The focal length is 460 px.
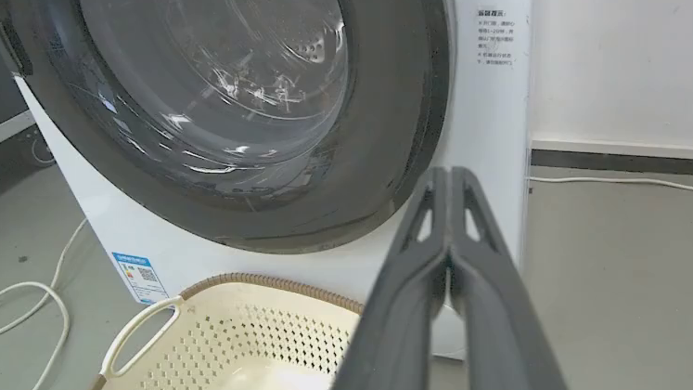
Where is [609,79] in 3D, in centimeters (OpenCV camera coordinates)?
(52.1, -22.9, 81.4)

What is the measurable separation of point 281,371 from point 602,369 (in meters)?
0.451

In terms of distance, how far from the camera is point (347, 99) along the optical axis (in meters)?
0.410

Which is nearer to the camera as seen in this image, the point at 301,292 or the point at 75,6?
the point at 75,6

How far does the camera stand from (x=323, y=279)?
617mm

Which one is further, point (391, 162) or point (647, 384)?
point (647, 384)

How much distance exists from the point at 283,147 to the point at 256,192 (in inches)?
2.28

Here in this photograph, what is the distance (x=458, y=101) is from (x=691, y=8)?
0.637 m

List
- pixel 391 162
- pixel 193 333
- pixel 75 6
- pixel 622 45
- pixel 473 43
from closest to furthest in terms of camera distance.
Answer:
pixel 473 43 → pixel 391 162 → pixel 75 6 → pixel 193 333 → pixel 622 45

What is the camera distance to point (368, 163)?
0.424m

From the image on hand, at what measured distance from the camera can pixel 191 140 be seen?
56.9 centimetres

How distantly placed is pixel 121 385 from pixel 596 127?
2.975 ft

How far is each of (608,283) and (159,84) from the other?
0.713 m

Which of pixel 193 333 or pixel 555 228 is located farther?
pixel 555 228

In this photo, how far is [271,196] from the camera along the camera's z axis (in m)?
0.503

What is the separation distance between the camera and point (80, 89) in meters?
0.544

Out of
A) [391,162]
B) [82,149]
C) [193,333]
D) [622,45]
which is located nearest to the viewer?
[391,162]

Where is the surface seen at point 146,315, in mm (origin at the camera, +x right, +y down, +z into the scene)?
(-233, 141, 605)

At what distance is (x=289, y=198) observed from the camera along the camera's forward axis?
0.493 m

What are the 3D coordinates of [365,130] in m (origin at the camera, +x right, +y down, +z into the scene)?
(0.018, -0.058, 0.410)

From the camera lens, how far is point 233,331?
0.694 metres

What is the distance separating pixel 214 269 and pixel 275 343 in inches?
5.29

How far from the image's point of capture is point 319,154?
1.506ft
